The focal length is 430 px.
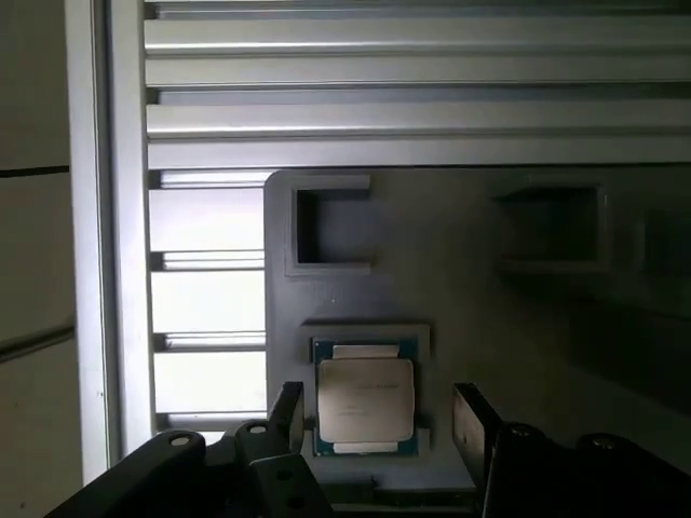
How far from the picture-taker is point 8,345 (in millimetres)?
1042

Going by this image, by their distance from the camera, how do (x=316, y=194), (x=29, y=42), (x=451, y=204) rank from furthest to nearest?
(x=29, y=42) → (x=451, y=204) → (x=316, y=194)

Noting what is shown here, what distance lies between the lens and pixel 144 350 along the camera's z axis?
20.7 centimetres

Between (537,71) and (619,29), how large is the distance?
0.04 meters

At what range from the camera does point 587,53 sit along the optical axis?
0.20 metres

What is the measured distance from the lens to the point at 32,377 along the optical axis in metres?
1.05

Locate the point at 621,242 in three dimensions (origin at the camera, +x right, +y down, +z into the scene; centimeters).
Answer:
(13.1, -1.0, 20.1)

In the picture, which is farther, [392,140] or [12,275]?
[12,275]

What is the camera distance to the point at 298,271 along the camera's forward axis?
6.41 inches

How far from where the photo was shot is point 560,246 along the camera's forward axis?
19.3 centimetres

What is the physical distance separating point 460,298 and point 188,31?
0.18 meters

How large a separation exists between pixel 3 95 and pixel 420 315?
1.26 m

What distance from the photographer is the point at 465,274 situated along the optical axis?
0.659 ft

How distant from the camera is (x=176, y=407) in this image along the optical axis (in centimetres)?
20.8

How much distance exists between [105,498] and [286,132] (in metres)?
0.17

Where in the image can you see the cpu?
[364, 403]

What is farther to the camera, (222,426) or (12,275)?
(12,275)

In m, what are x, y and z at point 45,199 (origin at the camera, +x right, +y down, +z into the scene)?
(-0.730, -0.158, 1.025)
